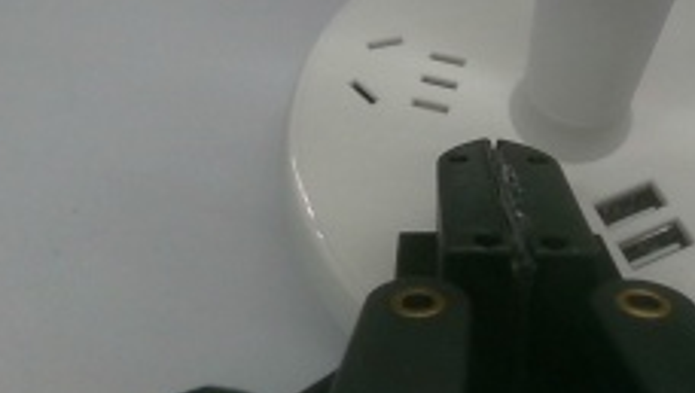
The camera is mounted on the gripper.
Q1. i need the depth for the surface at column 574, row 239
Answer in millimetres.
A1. 78 mm

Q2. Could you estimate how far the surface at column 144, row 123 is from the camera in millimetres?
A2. 178 mm

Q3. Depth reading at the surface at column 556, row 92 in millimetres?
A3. 102 mm

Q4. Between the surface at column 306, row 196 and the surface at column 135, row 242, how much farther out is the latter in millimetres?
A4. 33 mm

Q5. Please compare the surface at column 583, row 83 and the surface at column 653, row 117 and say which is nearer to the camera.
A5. the surface at column 583, row 83

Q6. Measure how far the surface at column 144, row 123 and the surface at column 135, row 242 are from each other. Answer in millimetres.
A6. 34 mm

